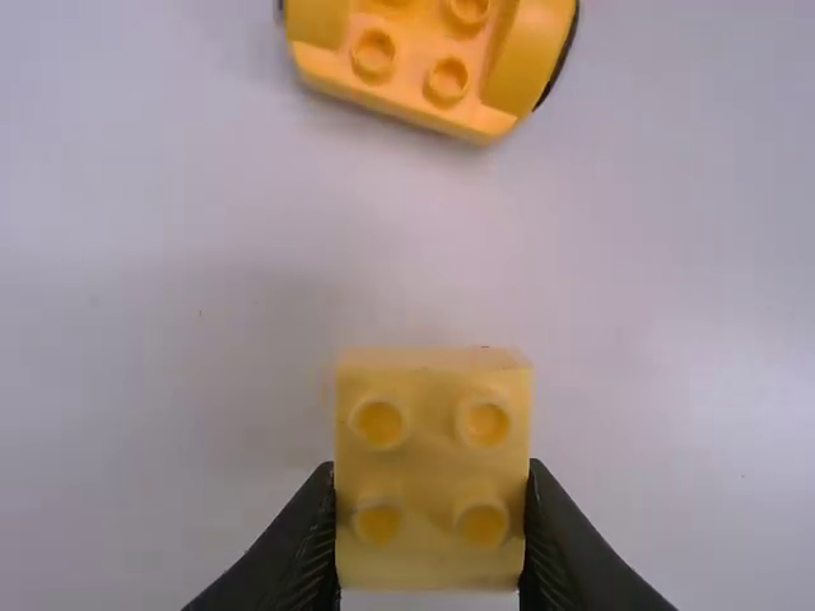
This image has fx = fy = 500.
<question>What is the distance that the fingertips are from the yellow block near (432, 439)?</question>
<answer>0.022 m</answer>
